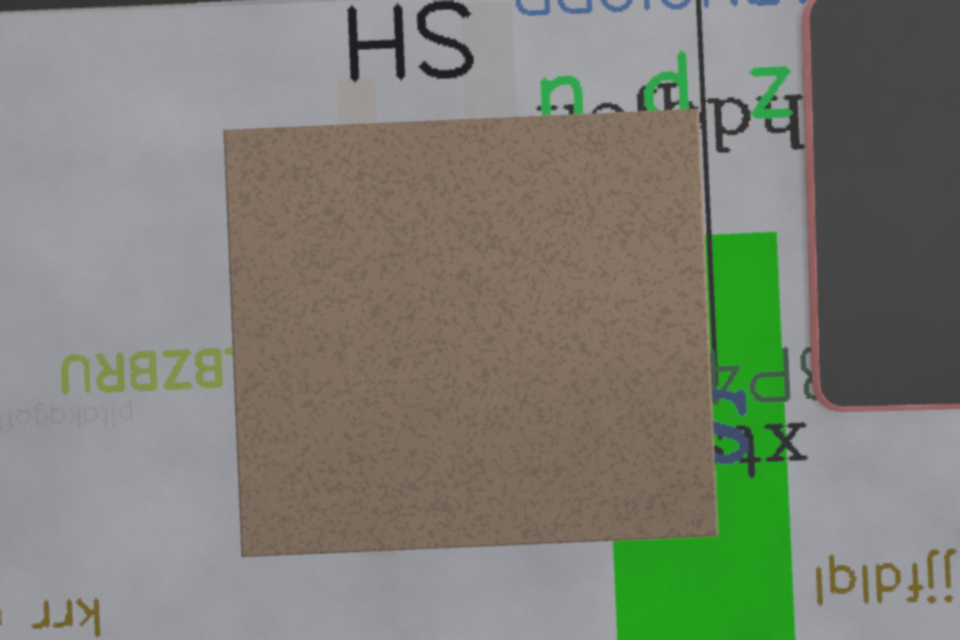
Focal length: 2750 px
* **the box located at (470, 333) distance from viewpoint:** 37.5 inches
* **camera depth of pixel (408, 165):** 37.6 inches
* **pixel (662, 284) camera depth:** 37.5 inches
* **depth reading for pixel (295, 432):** 37.5 inches
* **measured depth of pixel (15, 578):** 39.4 inches
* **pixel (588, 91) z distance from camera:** 39.6 inches
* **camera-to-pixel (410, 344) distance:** 37.5 inches
